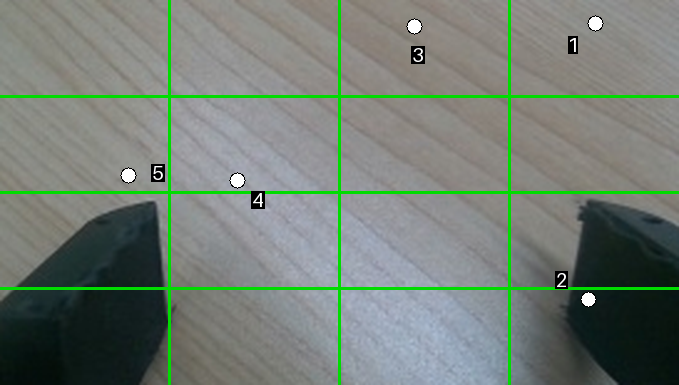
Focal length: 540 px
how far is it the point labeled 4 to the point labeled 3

2.4 in

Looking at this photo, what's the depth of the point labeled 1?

5.5 in

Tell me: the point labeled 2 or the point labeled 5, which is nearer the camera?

The point labeled 2

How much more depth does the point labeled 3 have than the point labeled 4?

0.8 in

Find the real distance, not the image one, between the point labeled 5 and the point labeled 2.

3.6 in

